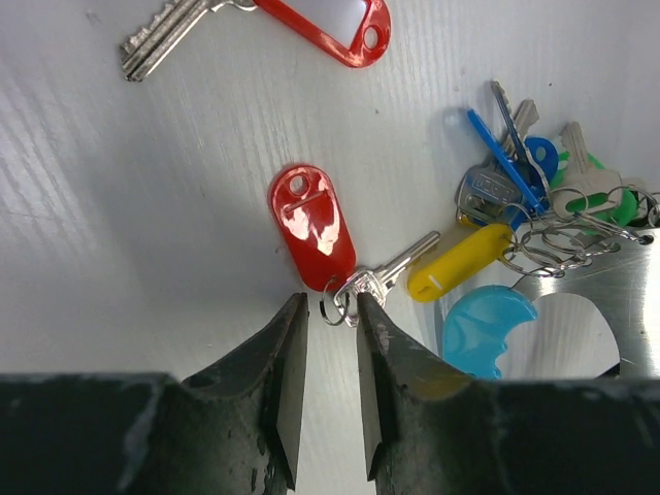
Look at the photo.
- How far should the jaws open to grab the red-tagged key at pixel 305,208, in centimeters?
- My estimate is 2.2 centimeters.
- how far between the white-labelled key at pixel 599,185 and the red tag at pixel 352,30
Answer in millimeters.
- They're about 105 millimeters apart.
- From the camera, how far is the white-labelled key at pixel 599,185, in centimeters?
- Looks like 14.7 centimeters.
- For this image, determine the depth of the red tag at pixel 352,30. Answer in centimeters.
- About 12.0 centimeters.
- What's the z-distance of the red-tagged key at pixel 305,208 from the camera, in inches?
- Around 5.3 inches.
